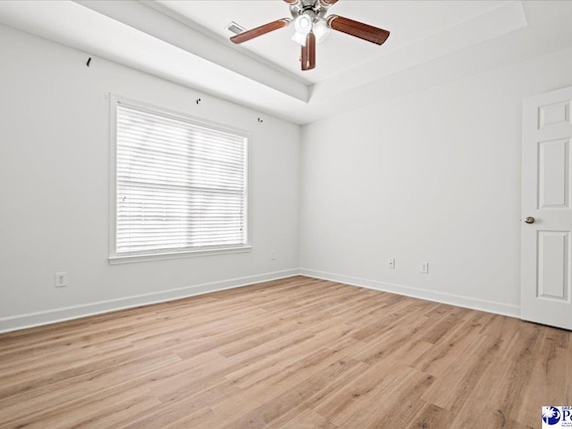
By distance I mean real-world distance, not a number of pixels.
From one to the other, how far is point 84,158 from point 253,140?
7.27ft

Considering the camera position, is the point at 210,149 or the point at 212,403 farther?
the point at 210,149

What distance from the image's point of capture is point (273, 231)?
480 cm

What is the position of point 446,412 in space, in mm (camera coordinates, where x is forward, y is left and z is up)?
(1554, -828, -1018)

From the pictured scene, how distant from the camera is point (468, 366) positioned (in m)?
2.03

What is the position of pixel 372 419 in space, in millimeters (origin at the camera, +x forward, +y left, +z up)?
(1499, -429, -1016)

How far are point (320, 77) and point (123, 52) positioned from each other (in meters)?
2.30

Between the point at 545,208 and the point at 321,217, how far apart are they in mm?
2794

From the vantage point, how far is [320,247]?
491 centimetres

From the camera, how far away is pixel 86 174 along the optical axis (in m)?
2.99

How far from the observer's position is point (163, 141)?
355 centimetres

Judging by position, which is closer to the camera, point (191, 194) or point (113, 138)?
point (113, 138)

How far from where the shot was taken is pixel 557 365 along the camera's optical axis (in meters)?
2.04

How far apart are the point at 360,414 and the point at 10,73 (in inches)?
144

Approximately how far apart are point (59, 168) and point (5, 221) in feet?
2.01

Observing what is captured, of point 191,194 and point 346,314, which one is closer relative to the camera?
point 346,314

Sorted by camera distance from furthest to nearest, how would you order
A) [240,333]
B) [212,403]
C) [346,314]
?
[346,314] → [240,333] → [212,403]

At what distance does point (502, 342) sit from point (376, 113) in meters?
3.04

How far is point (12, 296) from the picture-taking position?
2589 mm

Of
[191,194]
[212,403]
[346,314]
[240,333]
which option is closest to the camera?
[212,403]

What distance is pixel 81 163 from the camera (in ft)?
9.71

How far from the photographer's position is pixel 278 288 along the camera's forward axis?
417cm

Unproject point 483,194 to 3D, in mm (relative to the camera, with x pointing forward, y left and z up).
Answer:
(3283, -2144, 219)
